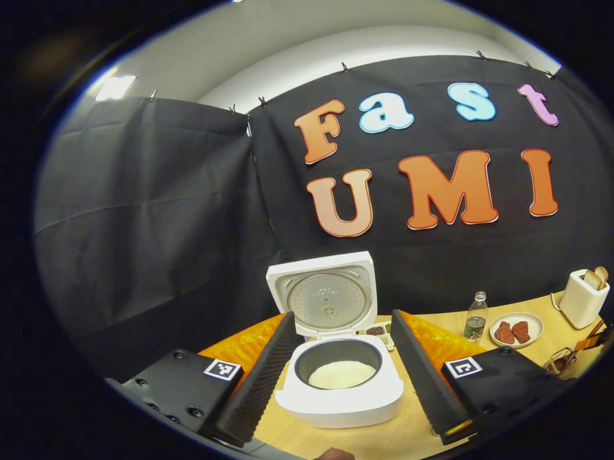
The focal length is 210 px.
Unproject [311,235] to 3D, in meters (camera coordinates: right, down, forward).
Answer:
(0.021, 0.032, 1.074)

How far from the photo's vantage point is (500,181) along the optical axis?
1.531 ft

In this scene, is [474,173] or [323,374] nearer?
[323,374]

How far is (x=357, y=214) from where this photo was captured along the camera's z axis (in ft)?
2.85

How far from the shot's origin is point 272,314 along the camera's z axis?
104.9cm

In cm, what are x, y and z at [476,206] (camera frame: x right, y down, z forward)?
(60.3, -10.1, 54.3)

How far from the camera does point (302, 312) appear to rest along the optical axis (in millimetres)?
480

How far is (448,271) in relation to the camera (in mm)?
644

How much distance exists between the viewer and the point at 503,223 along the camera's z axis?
0.48m

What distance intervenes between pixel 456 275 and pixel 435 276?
0.288 ft

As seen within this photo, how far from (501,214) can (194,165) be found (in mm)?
1341

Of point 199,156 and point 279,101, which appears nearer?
point 199,156

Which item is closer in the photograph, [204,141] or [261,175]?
[204,141]

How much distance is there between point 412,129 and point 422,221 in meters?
0.43

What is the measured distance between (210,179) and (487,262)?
1.29m

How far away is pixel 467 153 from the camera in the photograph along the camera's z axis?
0.53 metres

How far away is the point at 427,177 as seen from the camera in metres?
0.65

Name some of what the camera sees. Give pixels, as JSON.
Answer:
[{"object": "white room wall", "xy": [338, 57]}, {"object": "bright rectangular light", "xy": [114, 88]}]
